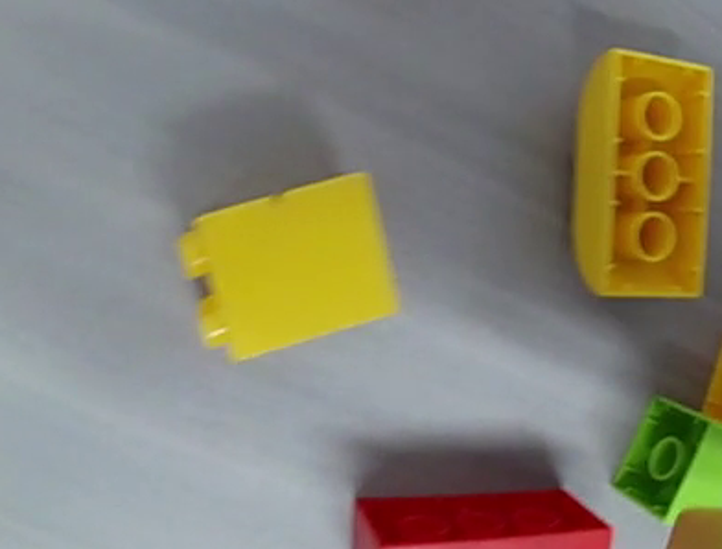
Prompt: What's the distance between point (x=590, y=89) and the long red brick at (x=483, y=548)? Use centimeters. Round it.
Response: Roughly 12 cm

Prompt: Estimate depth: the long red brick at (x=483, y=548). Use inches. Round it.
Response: Roughly 7 in

